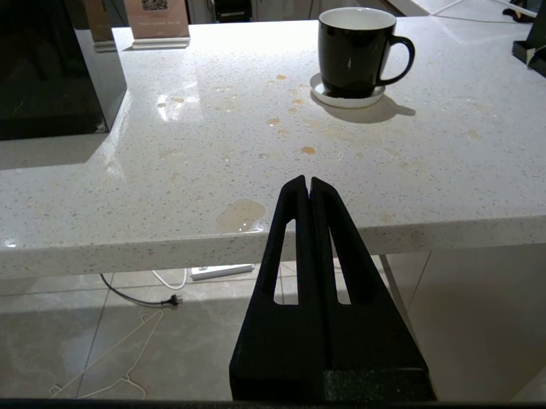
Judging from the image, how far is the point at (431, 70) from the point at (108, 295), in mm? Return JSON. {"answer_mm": 1182}
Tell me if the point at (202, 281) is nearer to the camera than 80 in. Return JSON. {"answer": true}
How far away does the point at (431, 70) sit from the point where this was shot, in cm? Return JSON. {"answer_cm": 57.2}
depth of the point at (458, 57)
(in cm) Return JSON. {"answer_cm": 61.1}
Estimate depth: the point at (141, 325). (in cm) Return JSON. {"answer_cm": 118.2}
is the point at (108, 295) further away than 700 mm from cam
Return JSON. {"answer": true}
